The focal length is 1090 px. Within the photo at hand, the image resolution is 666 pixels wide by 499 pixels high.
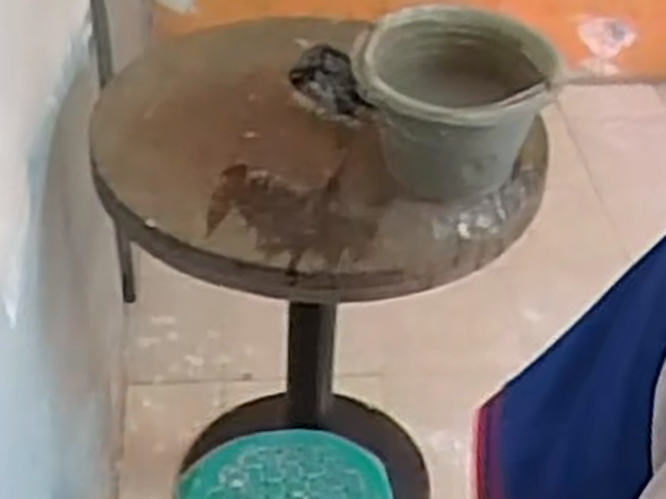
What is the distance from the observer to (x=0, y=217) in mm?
1089

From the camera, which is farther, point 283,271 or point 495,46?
point 495,46

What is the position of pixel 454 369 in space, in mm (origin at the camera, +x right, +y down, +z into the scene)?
(248, 244, 2212)

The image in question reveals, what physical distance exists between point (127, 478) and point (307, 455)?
0.695m

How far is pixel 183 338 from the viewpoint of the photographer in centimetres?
227.8

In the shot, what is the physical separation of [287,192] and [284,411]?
2.834 ft

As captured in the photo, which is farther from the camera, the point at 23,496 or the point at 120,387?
the point at 120,387

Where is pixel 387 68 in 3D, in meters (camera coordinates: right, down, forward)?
(0.068, -0.228, 1.370)

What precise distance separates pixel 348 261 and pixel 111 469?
90.0 centimetres

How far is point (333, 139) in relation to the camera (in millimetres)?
1482

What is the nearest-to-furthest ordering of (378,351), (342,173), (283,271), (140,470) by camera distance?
(283,271)
(342,173)
(140,470)
(378,351)

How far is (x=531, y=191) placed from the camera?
1390 mm

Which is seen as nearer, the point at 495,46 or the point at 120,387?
the point at 495,46

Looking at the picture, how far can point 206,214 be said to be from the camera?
133.7 cm

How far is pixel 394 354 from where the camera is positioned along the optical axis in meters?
2.207

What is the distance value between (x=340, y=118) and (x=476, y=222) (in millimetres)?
299

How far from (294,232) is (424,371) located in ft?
3.206

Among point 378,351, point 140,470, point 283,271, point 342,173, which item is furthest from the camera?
point 378,351

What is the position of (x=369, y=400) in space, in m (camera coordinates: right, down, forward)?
(0.073, 0.297, 2.164)

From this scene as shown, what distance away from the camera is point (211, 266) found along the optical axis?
127.6 centimetres

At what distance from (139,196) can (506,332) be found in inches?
43.17

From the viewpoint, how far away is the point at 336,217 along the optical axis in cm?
131.6

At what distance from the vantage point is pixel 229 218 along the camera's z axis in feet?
4.304
